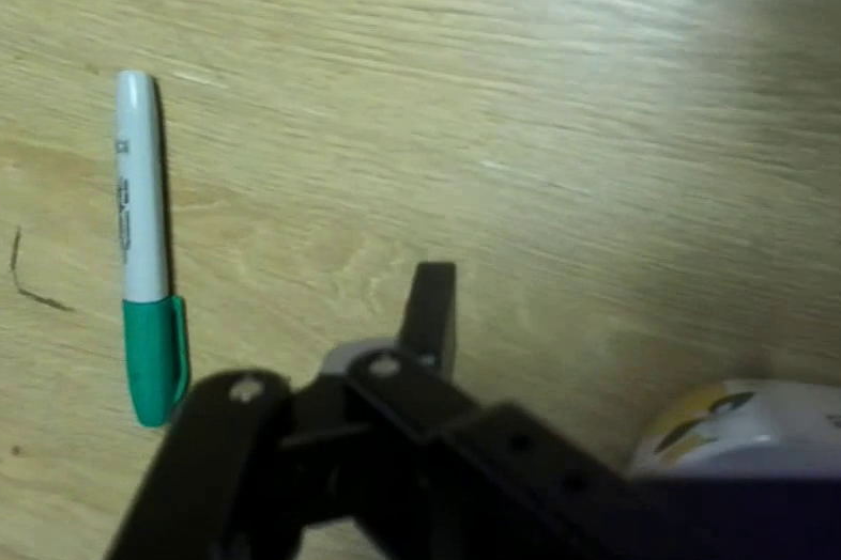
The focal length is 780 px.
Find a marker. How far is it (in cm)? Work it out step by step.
Location: (151, 308)
Endpoints: (138, 72), (160, 425)
Apparent size = sqrt((160 - 138)^2 + (425 - 72)^2) = 354 px
True size ≈ 13.9 cm
Depth = focal length * true size / apparent size = 780 * 13.9 / 354 = 30.6 cm
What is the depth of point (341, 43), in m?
0.289
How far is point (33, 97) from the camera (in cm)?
30.7
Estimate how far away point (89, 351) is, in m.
0.322
